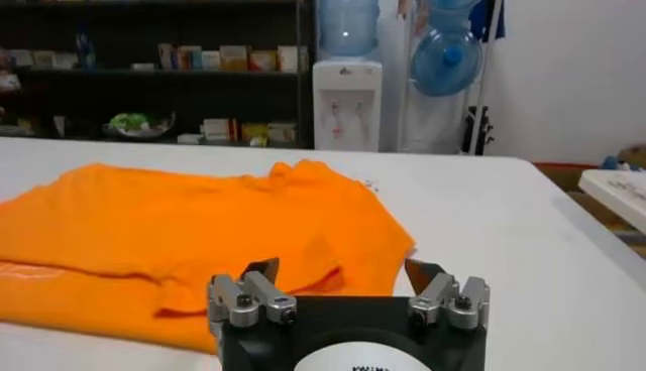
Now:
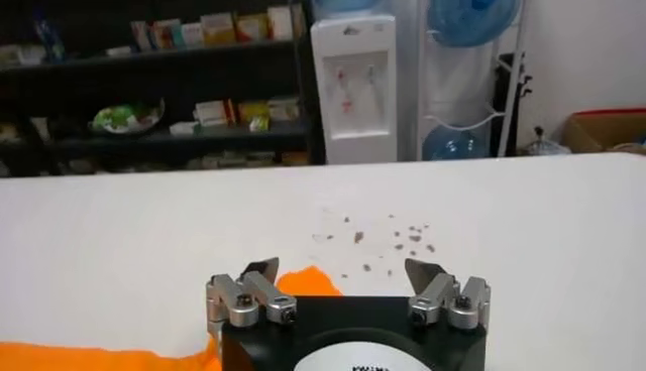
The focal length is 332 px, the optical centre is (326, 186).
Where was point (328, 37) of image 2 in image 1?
[326, 75]
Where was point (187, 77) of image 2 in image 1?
[199, 95]
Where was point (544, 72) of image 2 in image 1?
[506, 125]
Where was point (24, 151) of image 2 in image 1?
hidden
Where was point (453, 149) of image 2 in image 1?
hidden
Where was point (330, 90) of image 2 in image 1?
[324, 118]
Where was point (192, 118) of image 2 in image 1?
[198, 131]
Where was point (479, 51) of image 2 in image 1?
[453, 103]
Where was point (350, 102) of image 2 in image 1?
[340, 130]
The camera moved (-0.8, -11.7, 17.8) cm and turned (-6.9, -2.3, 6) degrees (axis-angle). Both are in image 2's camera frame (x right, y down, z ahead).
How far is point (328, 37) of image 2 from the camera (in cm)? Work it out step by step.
Same point in image 1: (326, 75)
Lens distortion: small
Corrected for the turn = (326, 75) rotated by (6.9, 2.3, -6) degrees = (325, 28)
Shift in y = 28 - 37 = -9 px, too small to triangulate
Depth by eye ≈ 115.8 cm
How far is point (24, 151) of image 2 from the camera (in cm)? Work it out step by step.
Same point in image 1: hidden, so can't triangulate
Depth by eye ≈ 181.6 cm
